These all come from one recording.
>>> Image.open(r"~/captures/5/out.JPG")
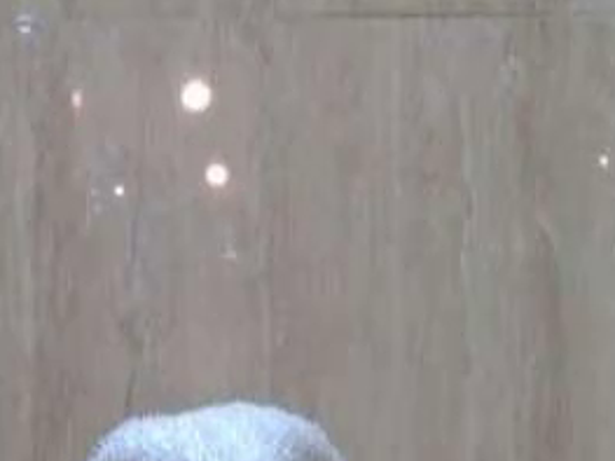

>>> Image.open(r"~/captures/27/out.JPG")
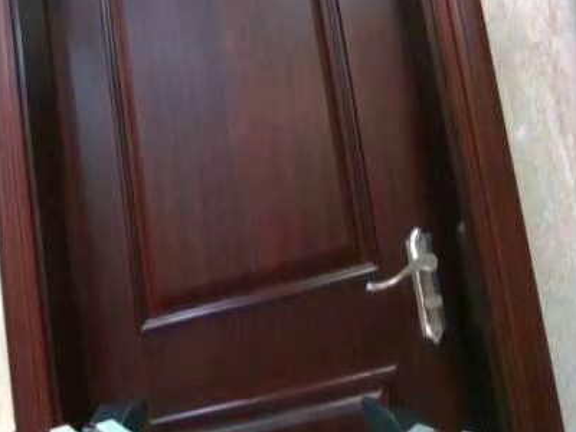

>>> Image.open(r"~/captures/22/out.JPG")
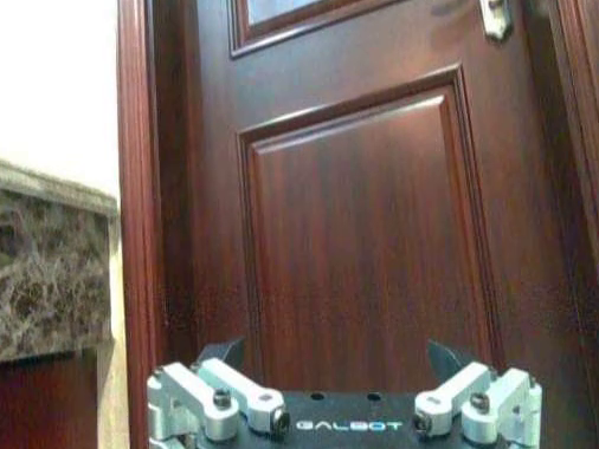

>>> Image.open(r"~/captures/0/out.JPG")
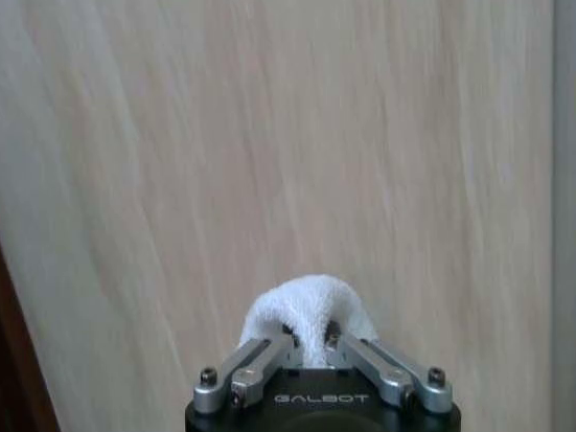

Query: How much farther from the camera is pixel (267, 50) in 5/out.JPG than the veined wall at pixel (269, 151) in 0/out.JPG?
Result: 27.4 centimetres
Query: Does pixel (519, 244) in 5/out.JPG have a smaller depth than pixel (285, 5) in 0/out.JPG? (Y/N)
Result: N
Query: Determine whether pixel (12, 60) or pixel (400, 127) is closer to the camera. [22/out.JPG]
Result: pixel (400, 127)
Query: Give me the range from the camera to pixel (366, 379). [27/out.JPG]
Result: approximately 82.0 centimetres
